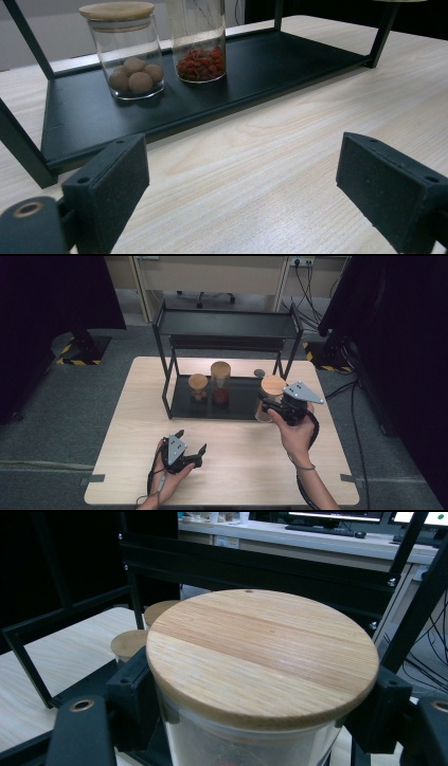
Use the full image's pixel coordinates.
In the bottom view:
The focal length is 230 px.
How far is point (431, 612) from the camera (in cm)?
13.5
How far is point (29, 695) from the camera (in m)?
0.364
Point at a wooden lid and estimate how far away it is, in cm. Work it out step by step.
Location: (261, 650)
Endpoints: (148, 660), (378, 660)
Span in pixels = 378 − 148 = 230 px
True span ≈ 6.4 cm
Depth = focal length × true span ÷ span in pixels = 230 × 6.4 ÷ 230 = 6.4 cm
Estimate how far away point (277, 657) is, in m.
0.064
